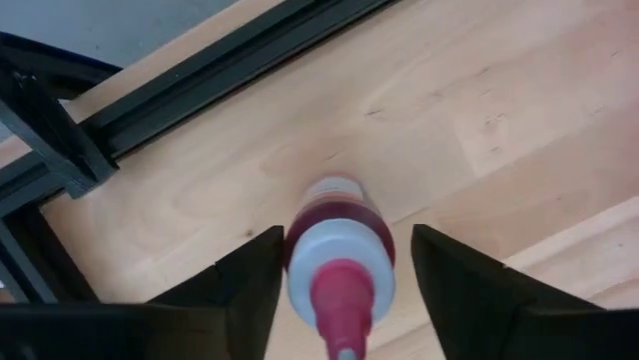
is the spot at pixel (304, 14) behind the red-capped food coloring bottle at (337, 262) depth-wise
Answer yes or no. Yes.
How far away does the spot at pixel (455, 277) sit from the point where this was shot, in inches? 3.1
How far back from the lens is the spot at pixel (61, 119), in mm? 139
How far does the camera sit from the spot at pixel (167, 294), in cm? 6.0
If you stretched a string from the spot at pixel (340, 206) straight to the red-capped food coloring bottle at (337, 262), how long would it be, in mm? 17
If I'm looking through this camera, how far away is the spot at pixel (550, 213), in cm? 16.9
